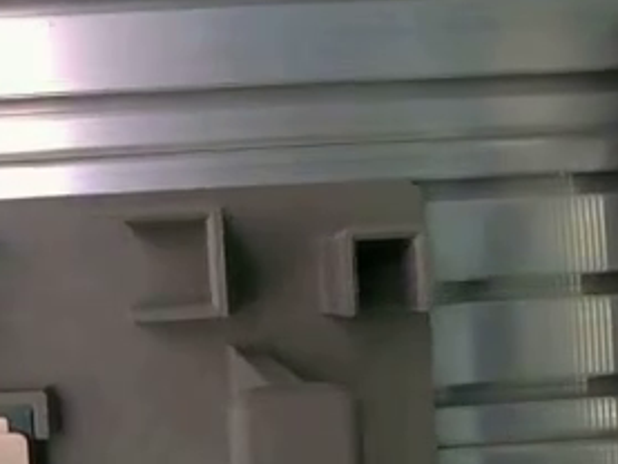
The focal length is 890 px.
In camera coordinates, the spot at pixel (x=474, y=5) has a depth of thirty-six centimetres.
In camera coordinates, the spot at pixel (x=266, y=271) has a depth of thirty-three centimetres.
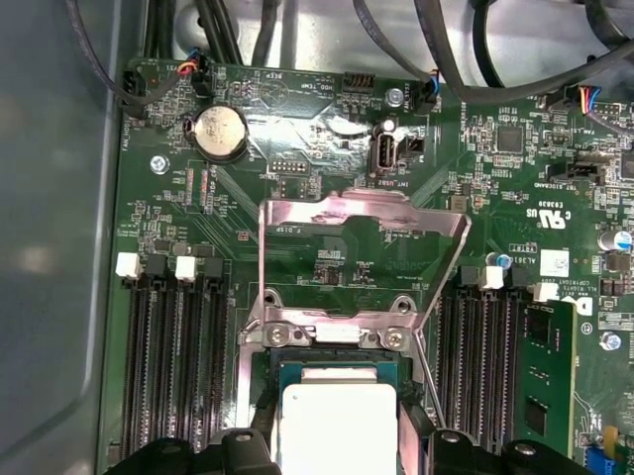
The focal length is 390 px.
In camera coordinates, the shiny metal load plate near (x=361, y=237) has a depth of sixteen centimetres.
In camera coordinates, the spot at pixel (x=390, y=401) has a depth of fourteen centimetres.
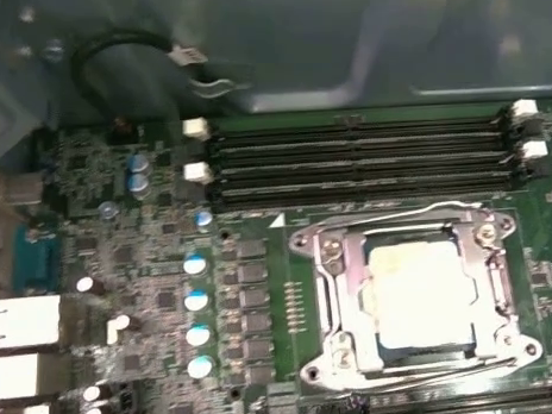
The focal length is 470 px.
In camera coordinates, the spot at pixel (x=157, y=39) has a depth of eighteen centimetres.
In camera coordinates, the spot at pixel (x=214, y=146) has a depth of twenty-one centimetres.
